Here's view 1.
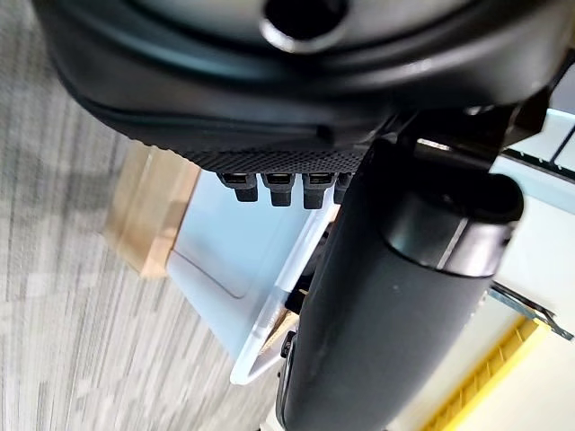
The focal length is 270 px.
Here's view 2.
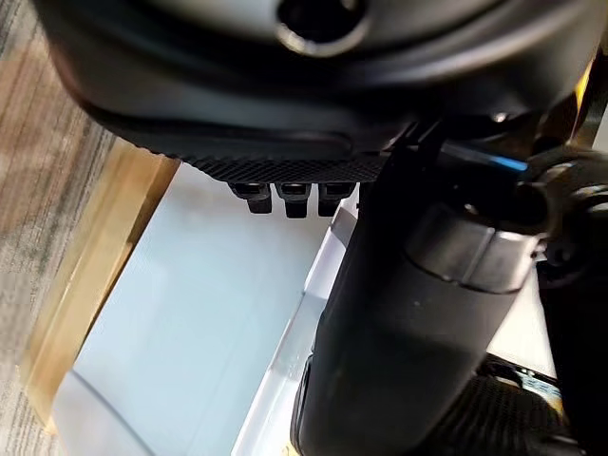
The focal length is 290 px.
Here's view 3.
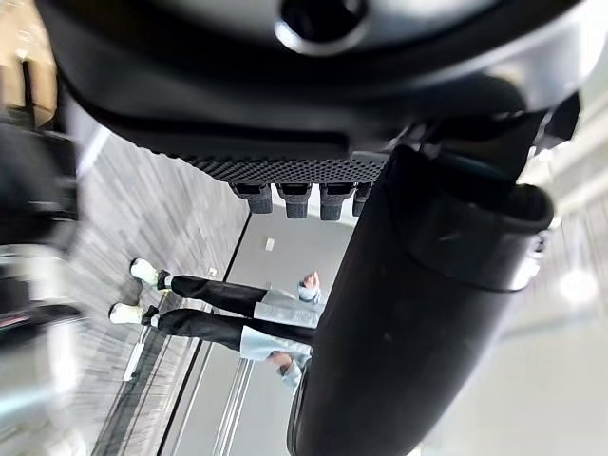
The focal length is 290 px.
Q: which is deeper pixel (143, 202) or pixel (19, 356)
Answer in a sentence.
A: It would be pixel (143, 202).
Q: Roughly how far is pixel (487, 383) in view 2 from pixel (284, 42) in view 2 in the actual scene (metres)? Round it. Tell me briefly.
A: Close to 0.11 metres.
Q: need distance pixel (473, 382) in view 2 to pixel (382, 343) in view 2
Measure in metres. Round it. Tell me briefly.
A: Approximately 0.05 metres.
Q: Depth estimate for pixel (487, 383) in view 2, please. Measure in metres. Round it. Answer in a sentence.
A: I'd estimate 0.09 metres.
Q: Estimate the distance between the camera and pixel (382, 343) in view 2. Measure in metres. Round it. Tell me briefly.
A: 0.07 metres.
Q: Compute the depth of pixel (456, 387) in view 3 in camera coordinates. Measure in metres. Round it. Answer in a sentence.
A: The depth is 0.07 metres.
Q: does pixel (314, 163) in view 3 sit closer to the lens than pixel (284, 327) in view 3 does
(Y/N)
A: Y.
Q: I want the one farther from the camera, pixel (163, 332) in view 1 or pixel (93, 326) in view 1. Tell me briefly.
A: Pixel (163, 332) in view 1.
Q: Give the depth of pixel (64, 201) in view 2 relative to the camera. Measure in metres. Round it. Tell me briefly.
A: 0.44 metres.
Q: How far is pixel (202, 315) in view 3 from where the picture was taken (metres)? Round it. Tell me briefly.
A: Close to 1.35 metres.
